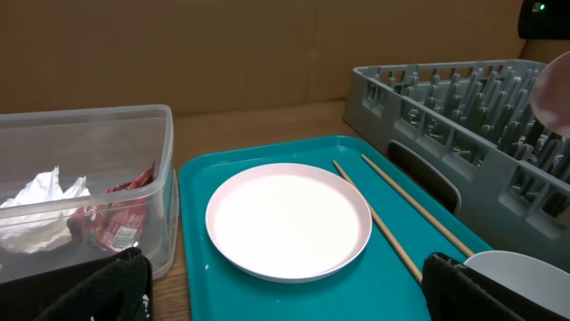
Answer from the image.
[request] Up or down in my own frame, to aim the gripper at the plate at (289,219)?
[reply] down
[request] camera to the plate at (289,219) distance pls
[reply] 13.5 inches
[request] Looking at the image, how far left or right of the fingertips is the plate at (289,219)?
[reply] right by 0.2 inches
